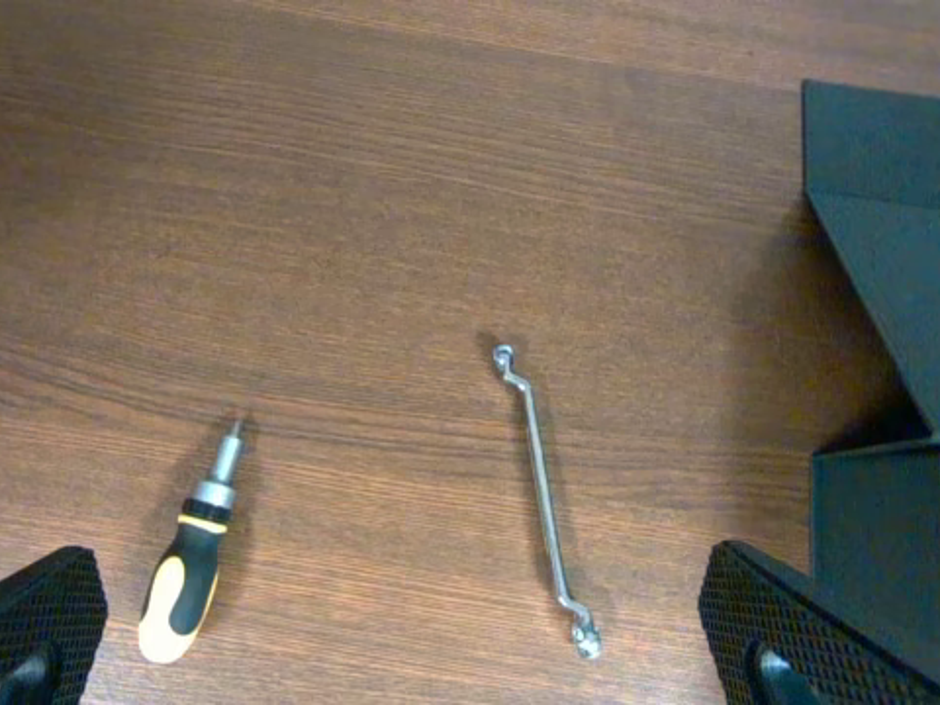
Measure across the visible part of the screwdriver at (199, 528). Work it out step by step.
Actual size ≈ 11.1 cm
Endpoints: (159, 662), (228, 433)
Size in the image = √((228 - 159)² + (662 - 433)²) = 239 px
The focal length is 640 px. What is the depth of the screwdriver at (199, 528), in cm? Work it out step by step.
Depth = focal length × actual size / size in the image = 640 × 11.1 / 239 = 29.7 cm
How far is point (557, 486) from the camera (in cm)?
34.3
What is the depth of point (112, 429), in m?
0.342
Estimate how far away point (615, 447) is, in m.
0.349
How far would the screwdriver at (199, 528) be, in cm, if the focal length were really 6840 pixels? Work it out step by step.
Depth = focal length × actual size / size in the image = 6840 × 11.1 / 239 = 317.7 cm
